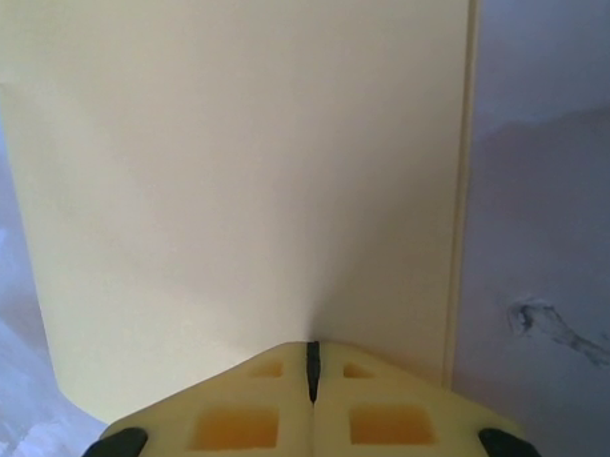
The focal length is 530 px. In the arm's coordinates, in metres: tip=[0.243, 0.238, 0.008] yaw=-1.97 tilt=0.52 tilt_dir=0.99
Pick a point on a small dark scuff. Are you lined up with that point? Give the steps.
Small dark scuff: pixel (533, 315)
Spot straight below the gripper: (319, 368)
Gap right in the image: about 0.033 m
Gap up in the image: about 0.023 m
Image right, in the arm's axes = (cos(yaw), sin(yaw)) = (cos(-1.97), sin(-1.97)) = (-0.389, -0.921)
Image up, in the arm's axes = (-sin(yaw), cos(yaw)) = (0.921, -0.389)
Move = gap right * image right + gap up * image up = 0.033 * (-0.389, -0.921) + 0.023 * (0.921, -0.389) = (0.008, -0.039) m
New position = tip + move = (0.243, 0.238) + (0.008, -0.039) = (0.251, 0.199) m
Distance to move = sqrt(0.008^2 + (-0.039)^2) = 0.040 m
Lined up (within 0.02 m)? 0.040 >= 0.02, so no
